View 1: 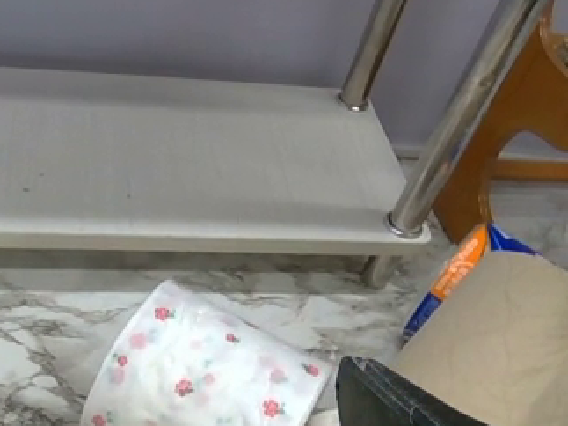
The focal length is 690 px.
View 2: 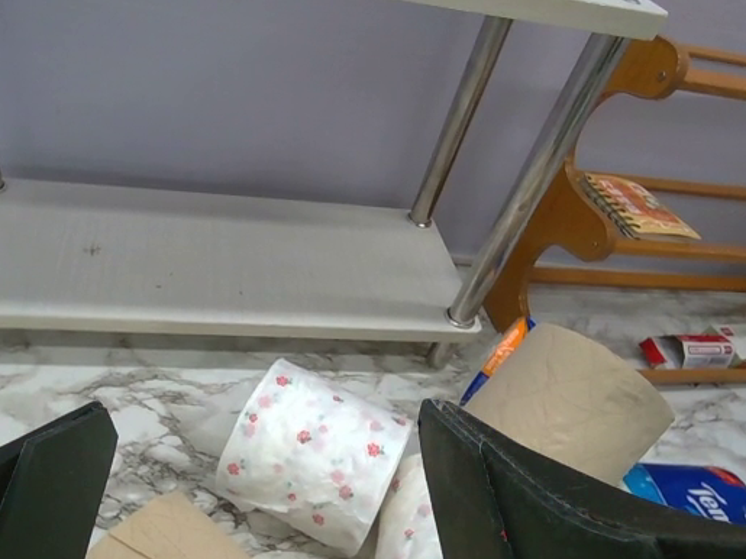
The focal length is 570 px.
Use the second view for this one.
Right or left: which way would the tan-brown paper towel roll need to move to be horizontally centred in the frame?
left

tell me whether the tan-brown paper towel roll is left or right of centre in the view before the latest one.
right

